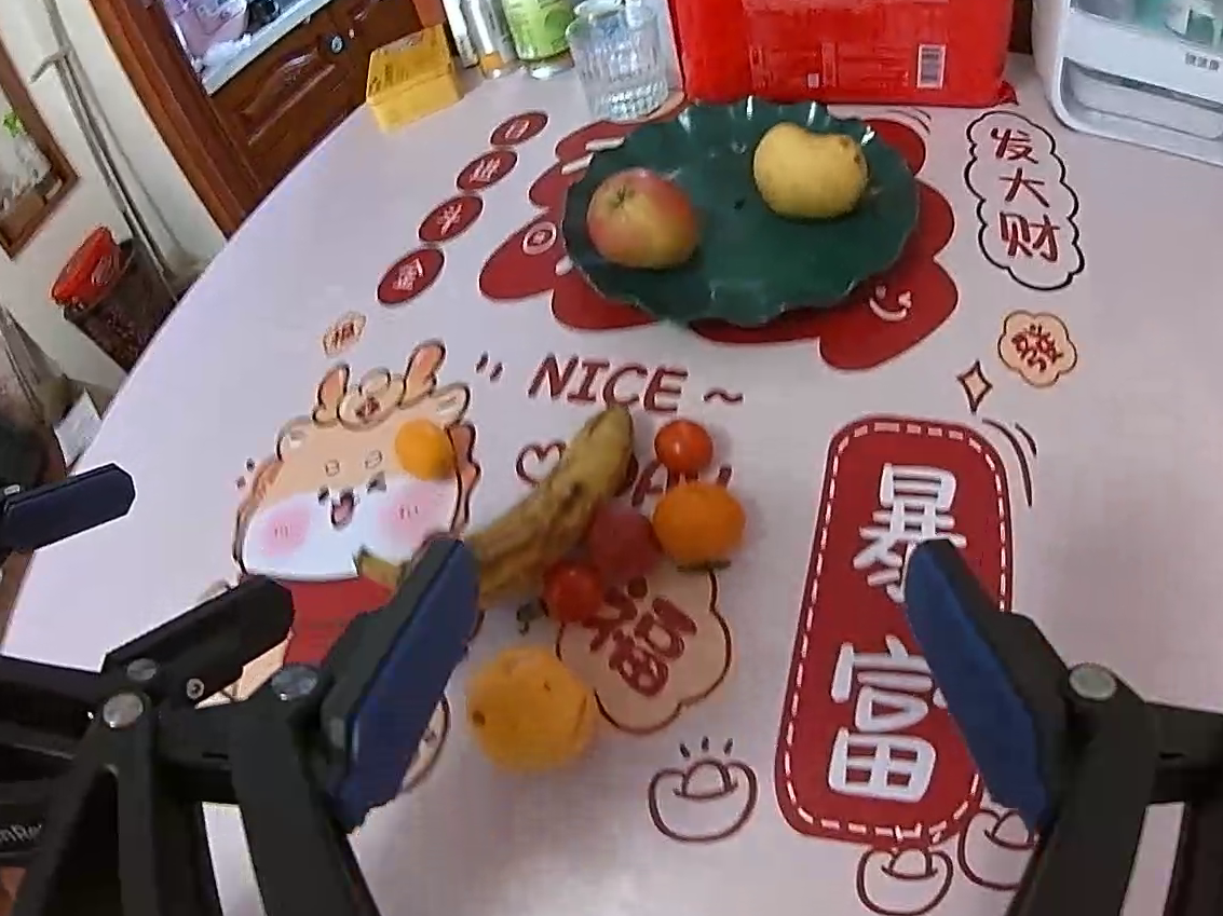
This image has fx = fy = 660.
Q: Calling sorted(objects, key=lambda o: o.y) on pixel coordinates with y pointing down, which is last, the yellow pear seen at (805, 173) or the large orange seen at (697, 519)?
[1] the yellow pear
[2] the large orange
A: 2
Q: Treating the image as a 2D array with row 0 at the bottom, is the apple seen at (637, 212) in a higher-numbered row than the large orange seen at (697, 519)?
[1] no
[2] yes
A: 2
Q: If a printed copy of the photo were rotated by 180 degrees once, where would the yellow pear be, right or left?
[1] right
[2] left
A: 2
